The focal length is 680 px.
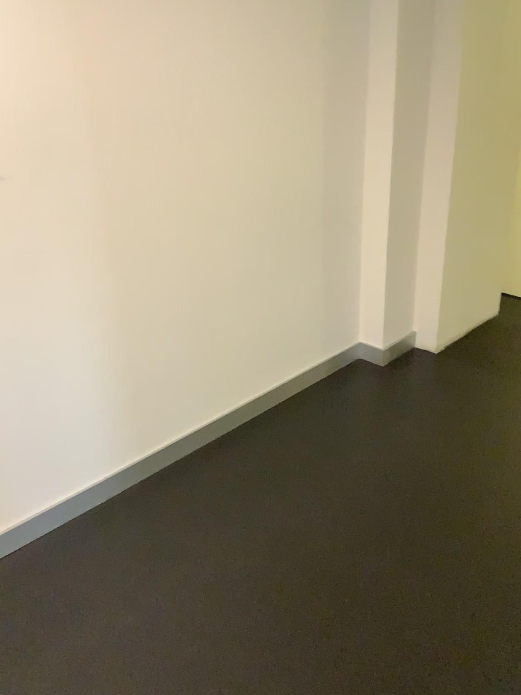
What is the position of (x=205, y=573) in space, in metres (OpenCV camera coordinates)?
(-0.16, 0.65, 1.95)

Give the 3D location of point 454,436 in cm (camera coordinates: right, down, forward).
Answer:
(73, 33, 253)

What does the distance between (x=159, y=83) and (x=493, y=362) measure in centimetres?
189

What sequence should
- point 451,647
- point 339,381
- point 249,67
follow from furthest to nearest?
point 339,381 > point 249,67 > point 451,647

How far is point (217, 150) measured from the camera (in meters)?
2.20

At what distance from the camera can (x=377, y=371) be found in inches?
118

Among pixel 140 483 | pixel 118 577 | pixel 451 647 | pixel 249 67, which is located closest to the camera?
pixel 451 647

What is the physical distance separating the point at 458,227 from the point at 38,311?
1.86 m

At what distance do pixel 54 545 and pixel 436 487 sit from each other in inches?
48.5

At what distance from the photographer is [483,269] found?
3259mm

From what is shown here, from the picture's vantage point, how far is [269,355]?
2682mm

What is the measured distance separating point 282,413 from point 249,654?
1.15 m

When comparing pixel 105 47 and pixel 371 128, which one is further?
pixel 371 128

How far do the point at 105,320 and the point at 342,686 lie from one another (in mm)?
1205

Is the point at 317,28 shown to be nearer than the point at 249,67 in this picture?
No

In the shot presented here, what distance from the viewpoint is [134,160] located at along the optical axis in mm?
1994

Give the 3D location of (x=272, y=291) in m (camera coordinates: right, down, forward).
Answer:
(0.04, -0.21, 2.59)

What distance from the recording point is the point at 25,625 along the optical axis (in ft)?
5.94

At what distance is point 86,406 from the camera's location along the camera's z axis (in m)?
2.12

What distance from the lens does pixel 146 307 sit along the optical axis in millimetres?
2185

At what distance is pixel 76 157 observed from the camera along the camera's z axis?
186 centimetres

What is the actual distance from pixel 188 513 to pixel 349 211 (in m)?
1.34

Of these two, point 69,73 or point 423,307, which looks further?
point 423,307
